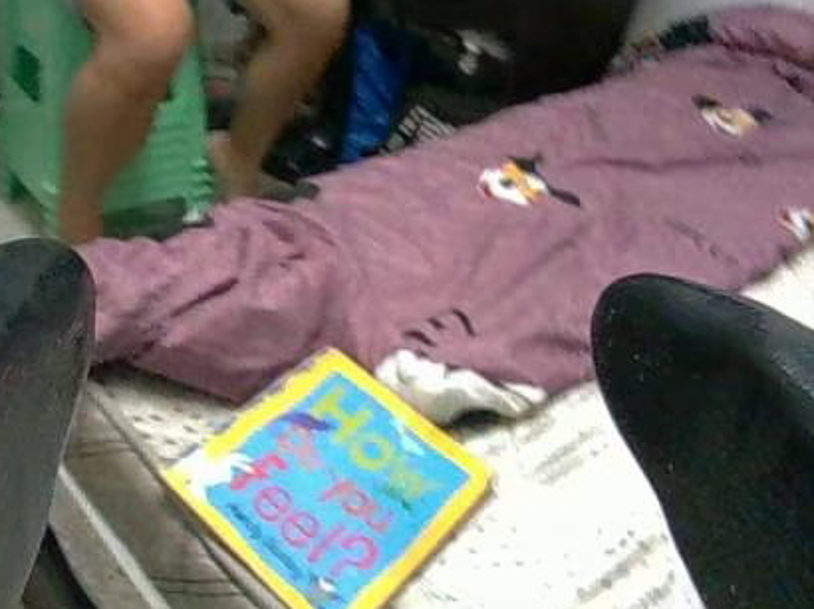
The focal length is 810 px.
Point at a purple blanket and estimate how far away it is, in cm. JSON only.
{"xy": [463, 250], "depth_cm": 83.8}
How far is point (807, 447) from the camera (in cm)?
6.6
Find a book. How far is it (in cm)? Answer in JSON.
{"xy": [330, 485], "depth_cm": 56.8}
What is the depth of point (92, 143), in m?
1.107
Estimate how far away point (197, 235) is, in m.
0.735
